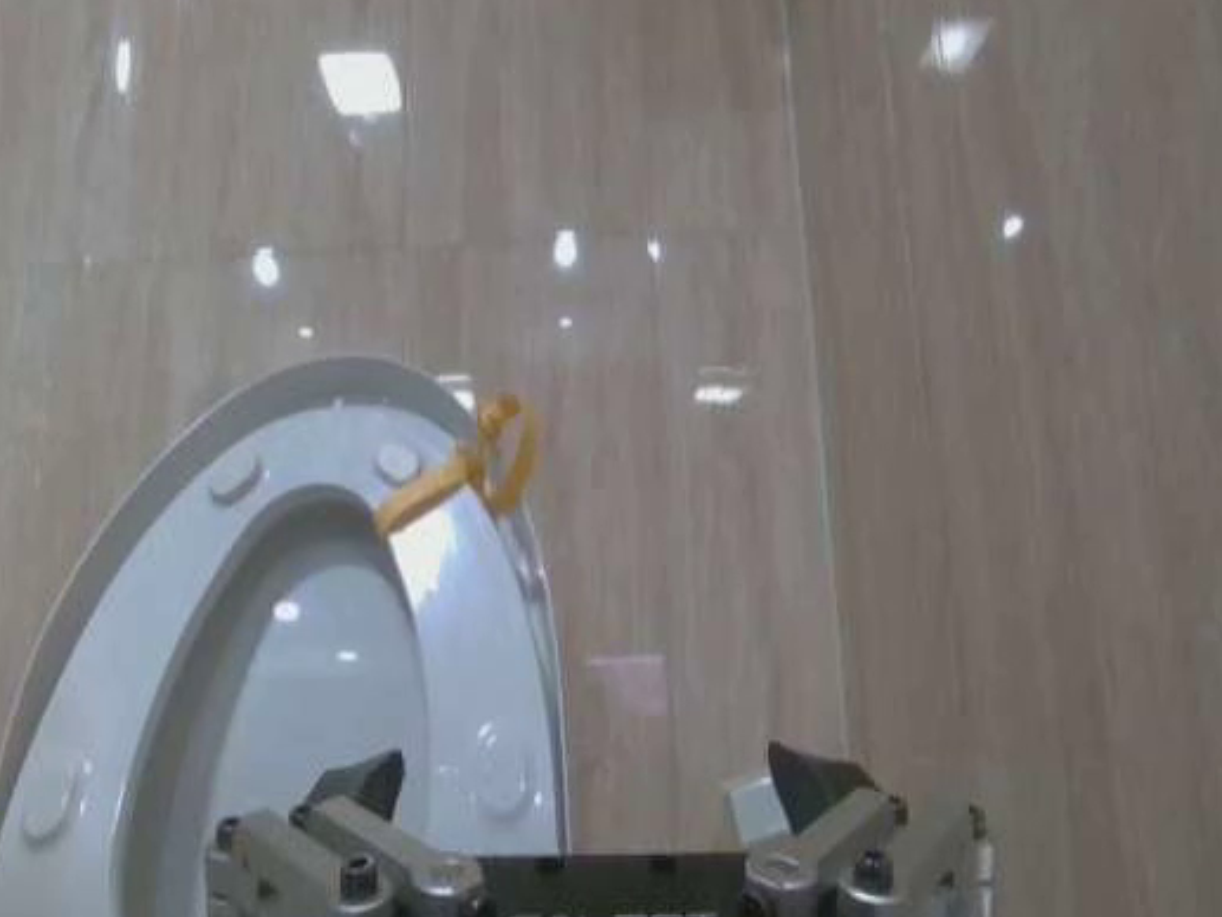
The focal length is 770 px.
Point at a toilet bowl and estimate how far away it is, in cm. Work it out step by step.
Pixel: (239, 644)
Edges: (34, 725), (561, 725)
Size in pixels = 561 - 34 = 527 px
Actual size ≈ 36.0 cm
Distance from the camera = focal length * actual size / size in pixels = 770 * 36.0 / 527 = 52.6 cm
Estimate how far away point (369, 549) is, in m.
0.605
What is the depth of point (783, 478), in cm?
85.4
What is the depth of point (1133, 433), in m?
0.405
